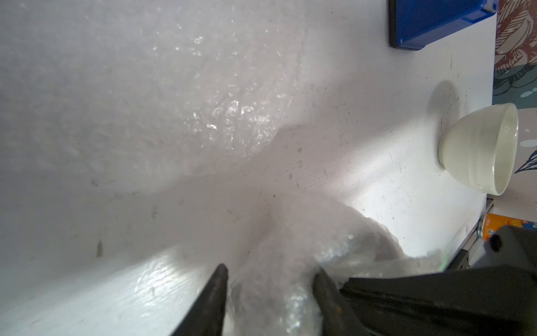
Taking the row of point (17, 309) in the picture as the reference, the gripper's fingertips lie above it.
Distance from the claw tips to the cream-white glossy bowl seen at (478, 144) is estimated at 12.2 in.
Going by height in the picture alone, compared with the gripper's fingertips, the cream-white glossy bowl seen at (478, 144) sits higher.
